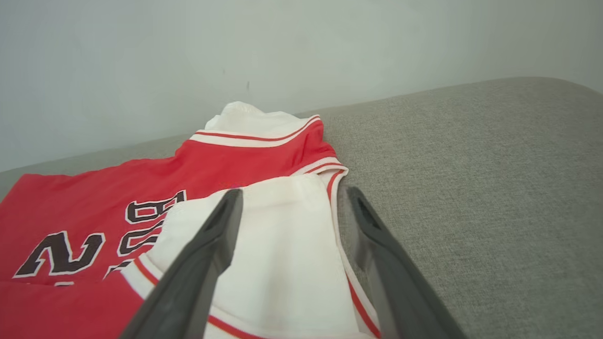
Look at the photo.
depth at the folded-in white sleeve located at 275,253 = 158 mm
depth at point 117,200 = 245 mm
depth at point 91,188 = 278 mm
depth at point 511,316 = 116 mm
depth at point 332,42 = 414 mm
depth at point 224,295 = 142 mm
